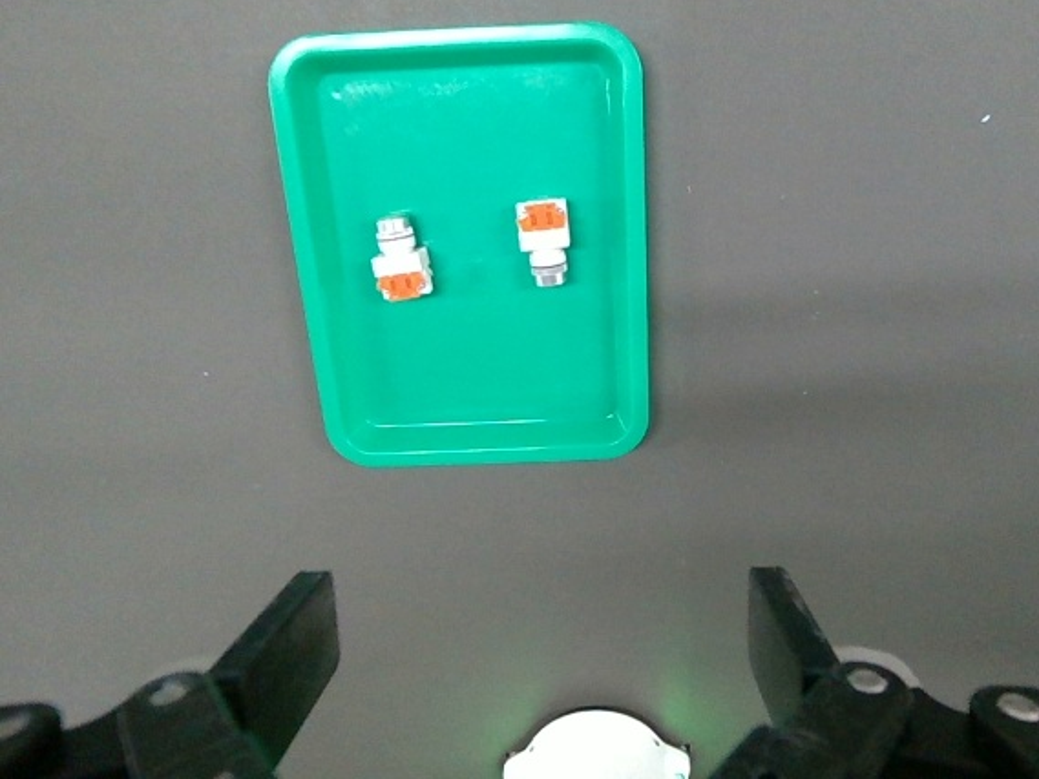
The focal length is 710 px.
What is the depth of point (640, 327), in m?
0.549
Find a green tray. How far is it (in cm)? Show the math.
Location: (440, 130)
Edges: (454, 29), (467, 461)
Span in pixels = √((467 − 454)² + (461 − 29)²) = 432 px
Actual span ≈ 33.0 cm
Depth = focal length × actual span ÷ span in pixels = 710 × 33.0 ÷ 432 = 54.2 cm
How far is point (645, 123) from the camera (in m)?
0.529
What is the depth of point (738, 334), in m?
0.580
